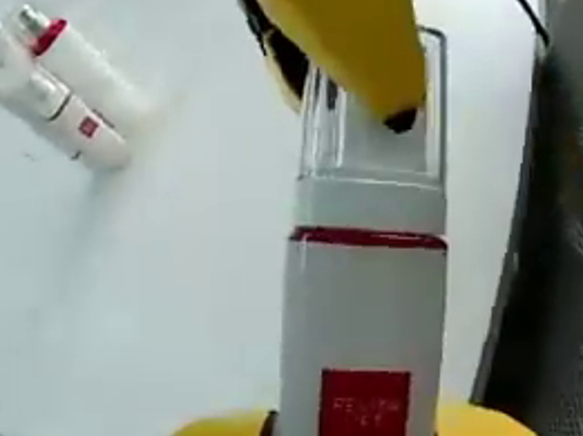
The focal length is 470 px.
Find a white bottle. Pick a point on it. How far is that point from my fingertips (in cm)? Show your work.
Where the fingertips would meet: at (330, 373), depth ≈ 12.4 cm
White bottle: at (365, 396), depth ≈ 7.1 cm
Ahead = object depth − fingertip depth = 7.1 − 12.4 = -5.3 cm
Right of the fingertips ≈ 0.7 cm
Down from the fingertips ≈ -1.7 cm
Straight-line distance = √(ahead² + right² + down²) = √((-5.3)² + 0.7² + (-1.7)²) = 5.6 cm
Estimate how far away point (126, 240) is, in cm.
32.0
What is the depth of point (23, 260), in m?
0.385
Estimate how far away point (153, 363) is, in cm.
24.3
